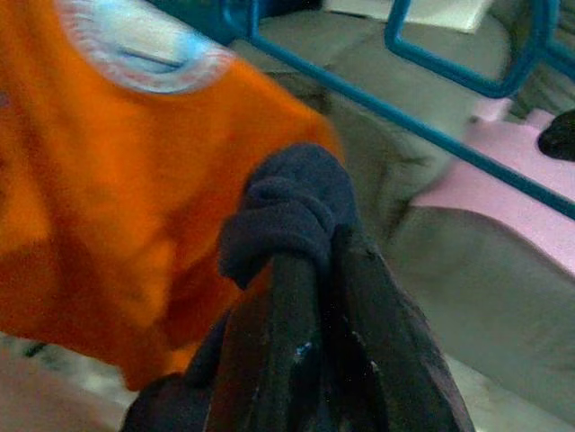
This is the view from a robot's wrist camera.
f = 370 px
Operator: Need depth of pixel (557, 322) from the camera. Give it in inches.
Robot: Roughly 20.9 in.
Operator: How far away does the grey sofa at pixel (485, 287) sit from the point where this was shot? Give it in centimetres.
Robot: Roughly 56.2 cm.
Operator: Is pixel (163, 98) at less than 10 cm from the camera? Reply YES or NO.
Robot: NO.
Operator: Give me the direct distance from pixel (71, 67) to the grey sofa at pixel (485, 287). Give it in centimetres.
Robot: Roughly 58.9 cm.
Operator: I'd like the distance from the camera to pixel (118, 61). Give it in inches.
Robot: Roughly 7.7 in.
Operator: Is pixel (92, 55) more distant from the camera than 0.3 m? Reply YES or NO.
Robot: NO.
